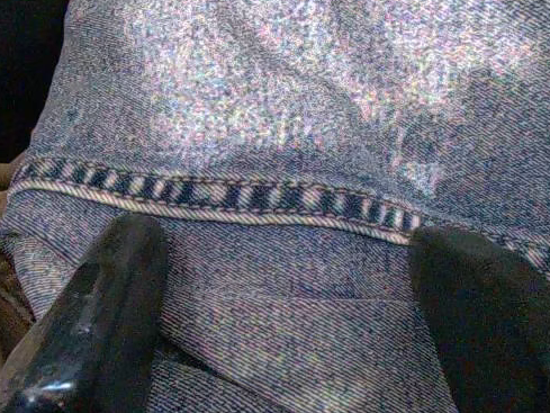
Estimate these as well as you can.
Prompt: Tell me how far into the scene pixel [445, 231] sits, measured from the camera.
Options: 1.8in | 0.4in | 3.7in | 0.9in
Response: 3.7in

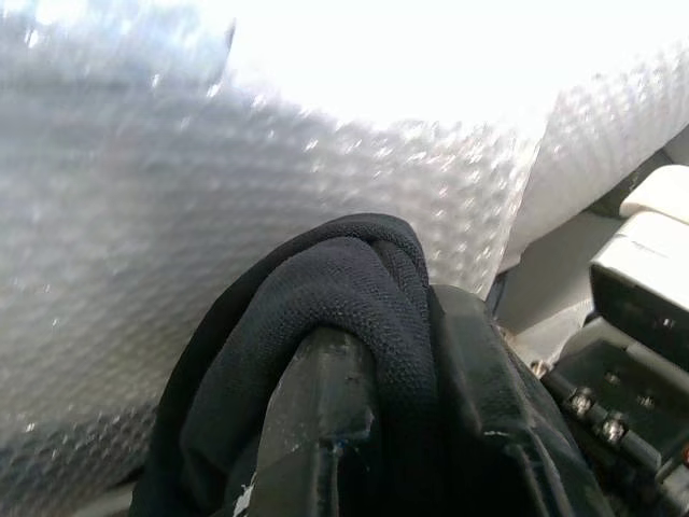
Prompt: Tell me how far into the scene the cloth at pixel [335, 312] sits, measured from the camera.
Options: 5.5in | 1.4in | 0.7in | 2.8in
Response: 2.8in

